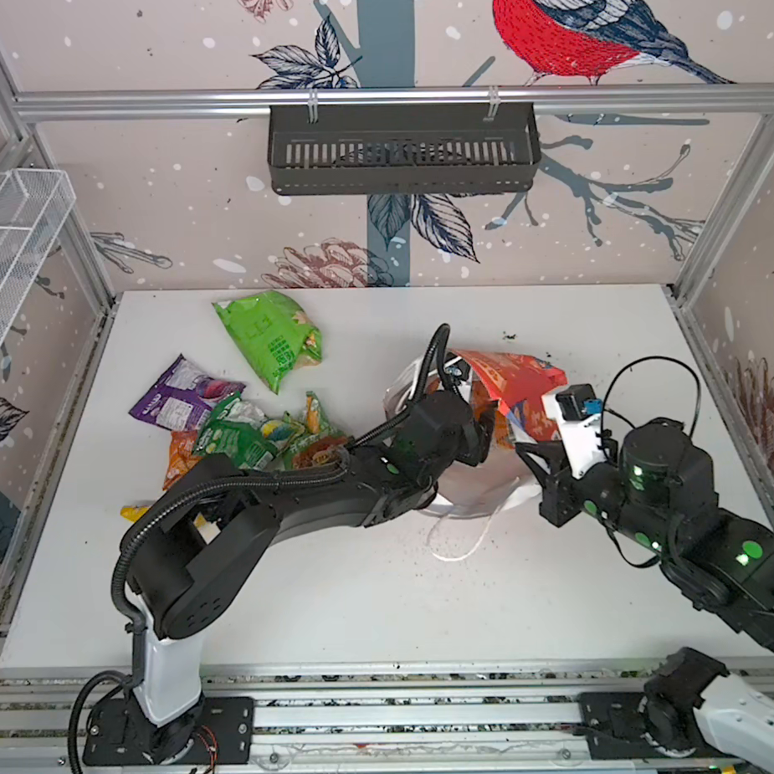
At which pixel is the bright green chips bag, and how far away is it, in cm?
(279, 336), 106.4 cm
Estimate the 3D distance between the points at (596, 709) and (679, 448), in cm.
42.2
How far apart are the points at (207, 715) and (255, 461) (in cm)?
32.4
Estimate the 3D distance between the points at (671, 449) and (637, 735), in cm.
43.3
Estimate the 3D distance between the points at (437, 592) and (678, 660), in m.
0.30
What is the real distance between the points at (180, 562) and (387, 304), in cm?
81.6
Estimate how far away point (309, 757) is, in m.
0.73
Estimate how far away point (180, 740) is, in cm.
66.1
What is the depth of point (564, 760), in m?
0.72
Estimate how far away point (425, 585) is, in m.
0.86
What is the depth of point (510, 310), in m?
1.20
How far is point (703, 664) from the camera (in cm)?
66.7
